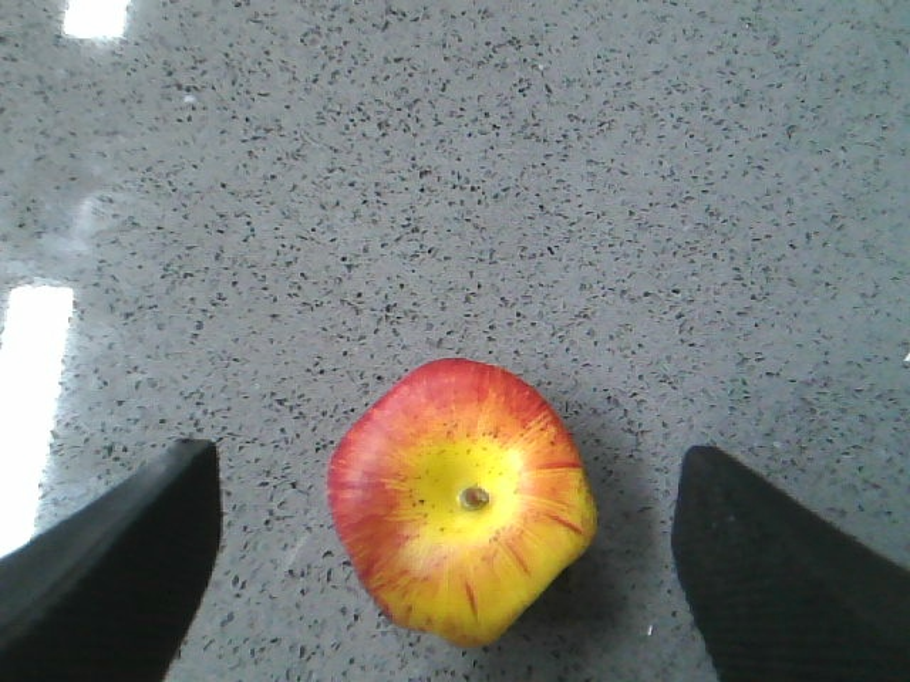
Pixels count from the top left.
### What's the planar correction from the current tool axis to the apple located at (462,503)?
right by 0.3cm, then down by 3.0cm

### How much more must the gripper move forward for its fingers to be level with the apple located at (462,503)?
3.8cm

